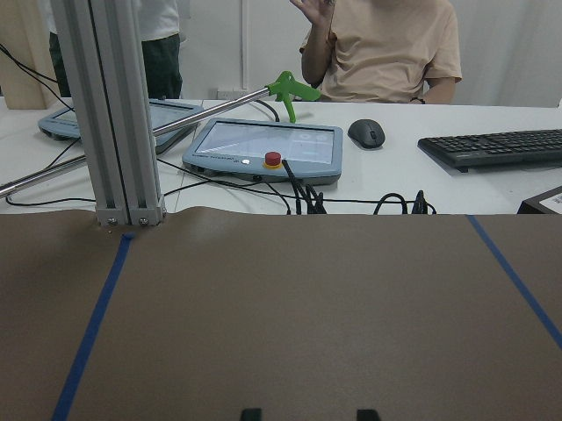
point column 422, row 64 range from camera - 56.8 inches
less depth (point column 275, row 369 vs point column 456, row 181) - point column 275, row 369
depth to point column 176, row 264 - 16.1 inches
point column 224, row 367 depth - 12.4 inches
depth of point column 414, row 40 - 55.7 inches
